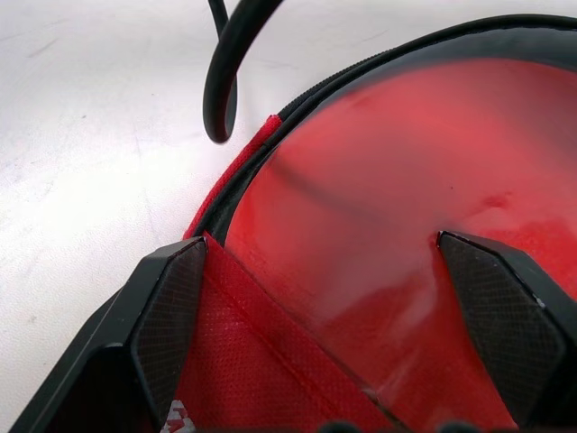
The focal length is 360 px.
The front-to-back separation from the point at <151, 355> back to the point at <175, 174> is 6.3cm.
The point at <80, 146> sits 13.6cm from the camera.
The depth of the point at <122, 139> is 13.7cm.
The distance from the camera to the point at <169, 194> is 12.5cm.
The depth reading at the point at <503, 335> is 7.4cm.
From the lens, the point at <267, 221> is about 10.2cm away.
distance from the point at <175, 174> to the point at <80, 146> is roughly 4.2cm
